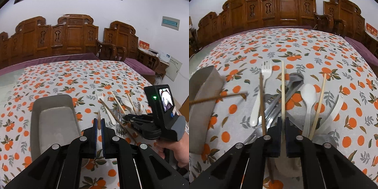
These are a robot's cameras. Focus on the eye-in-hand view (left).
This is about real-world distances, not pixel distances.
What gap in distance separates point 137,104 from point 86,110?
0.700ft

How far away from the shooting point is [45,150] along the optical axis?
17.0 cm

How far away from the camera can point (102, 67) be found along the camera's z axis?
0.597 meters

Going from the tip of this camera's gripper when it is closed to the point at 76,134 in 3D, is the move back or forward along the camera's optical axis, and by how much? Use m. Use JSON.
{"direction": "forward", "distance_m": 0.095}

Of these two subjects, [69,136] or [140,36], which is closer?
[69,136]

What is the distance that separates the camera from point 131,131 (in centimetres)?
24.8

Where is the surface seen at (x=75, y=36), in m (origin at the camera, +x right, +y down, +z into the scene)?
(-0.276, -0.832, 1.078)

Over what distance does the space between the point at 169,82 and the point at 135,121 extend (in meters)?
1.854

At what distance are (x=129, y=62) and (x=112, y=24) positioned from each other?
71.5cm

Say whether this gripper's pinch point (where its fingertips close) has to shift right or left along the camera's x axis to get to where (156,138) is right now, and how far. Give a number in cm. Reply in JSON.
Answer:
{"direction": "right", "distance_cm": 11.1}

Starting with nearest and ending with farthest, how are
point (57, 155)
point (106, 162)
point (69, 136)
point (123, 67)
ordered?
point (57, 155), point (106, 162), point (69, 136), point (123, 67)

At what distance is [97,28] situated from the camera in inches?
43.27

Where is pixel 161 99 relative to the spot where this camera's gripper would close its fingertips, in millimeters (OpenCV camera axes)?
(114, -33, 1)

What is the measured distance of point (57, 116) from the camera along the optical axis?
257 millimetres

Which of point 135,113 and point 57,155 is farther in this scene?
point 135,113

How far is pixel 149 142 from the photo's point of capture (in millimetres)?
217

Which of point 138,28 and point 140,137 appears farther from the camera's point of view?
point 138,28

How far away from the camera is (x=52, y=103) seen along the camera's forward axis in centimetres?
27.3

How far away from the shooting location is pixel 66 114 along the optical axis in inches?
10.66

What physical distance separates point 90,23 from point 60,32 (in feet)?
1.514

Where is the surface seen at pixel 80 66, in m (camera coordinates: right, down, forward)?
(-0.092, -0.191, 0.578)

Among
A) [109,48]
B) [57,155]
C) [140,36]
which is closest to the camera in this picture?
[57,155]

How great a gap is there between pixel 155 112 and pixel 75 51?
1286mm

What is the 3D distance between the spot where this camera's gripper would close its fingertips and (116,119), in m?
0.165

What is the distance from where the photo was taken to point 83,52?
1.211m

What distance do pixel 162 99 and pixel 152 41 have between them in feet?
6.717

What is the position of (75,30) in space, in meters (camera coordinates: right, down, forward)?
(-0.293, -0.925, 1.027)
